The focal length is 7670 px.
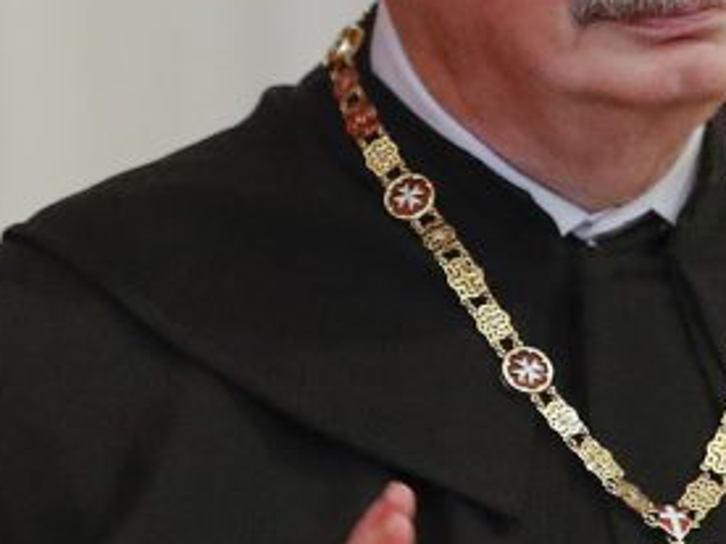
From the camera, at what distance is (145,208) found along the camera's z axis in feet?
23.1

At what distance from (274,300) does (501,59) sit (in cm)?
30

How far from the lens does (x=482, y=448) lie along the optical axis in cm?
674

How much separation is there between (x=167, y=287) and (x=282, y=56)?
3.73 meters

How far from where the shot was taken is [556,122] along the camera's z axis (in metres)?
6.91

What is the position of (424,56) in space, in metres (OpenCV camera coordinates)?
(0.06, -0.20, 7.09)

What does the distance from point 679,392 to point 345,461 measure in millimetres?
412

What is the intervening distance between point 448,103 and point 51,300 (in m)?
0.46

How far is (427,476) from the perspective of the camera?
21.9ft

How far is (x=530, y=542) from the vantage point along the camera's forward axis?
668 centimetres

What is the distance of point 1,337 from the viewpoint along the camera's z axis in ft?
22.2

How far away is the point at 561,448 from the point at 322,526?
0.99 feet

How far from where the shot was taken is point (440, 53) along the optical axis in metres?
7.04

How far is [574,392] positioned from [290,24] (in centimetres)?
371

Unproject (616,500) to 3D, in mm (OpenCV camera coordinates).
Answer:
(224, 202, 6780)

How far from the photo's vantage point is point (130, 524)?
6.56m

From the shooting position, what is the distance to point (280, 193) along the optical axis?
7045mm

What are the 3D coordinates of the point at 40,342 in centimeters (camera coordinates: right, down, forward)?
(-28, 6, 676)
